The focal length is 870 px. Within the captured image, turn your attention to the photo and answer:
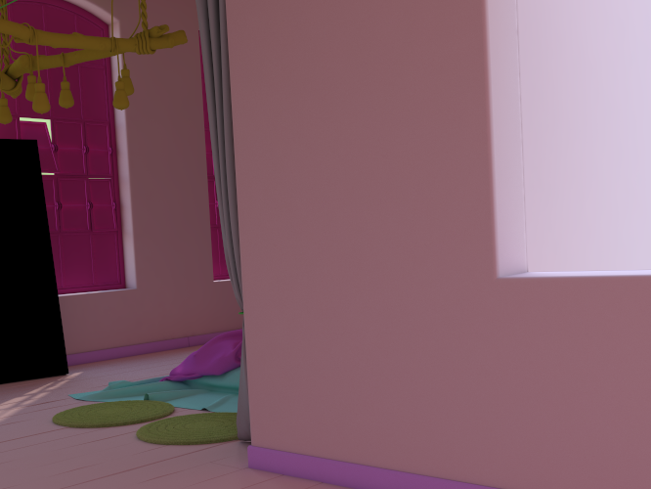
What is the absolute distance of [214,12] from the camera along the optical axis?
438cm

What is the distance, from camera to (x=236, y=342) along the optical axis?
658 cm

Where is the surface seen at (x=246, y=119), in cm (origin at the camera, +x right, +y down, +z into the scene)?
(-38, -59, 416)

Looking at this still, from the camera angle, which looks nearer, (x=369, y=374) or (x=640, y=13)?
(x=369, y=374)

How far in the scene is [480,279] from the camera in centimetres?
335

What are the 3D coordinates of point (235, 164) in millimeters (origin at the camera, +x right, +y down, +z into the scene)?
(-440, -386, 4233)

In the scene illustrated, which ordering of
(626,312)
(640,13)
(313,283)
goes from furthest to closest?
(640,13) → (313,283) → (626,312)

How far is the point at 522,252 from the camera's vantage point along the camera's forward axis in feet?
11.3

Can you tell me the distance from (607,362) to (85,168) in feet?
23.1

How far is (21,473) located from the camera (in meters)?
4.33

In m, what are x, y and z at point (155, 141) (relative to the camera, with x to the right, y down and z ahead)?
(-1.85, -1.12, 9.48)

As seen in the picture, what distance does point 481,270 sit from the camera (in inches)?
132

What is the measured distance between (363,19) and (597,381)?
175 cm

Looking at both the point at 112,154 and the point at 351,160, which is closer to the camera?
the point at 351,160

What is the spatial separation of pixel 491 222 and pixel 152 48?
10.3 ft

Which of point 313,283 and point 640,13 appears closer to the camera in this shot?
point 313,283

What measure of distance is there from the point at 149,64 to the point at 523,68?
21.4 feet

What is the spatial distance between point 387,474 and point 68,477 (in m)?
1.64

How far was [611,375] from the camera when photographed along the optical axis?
3.01m

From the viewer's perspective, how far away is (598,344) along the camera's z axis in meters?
3.04

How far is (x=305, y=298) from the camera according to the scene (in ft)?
13.0

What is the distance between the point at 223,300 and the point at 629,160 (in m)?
6.39

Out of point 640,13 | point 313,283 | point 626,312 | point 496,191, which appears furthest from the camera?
point 640,13
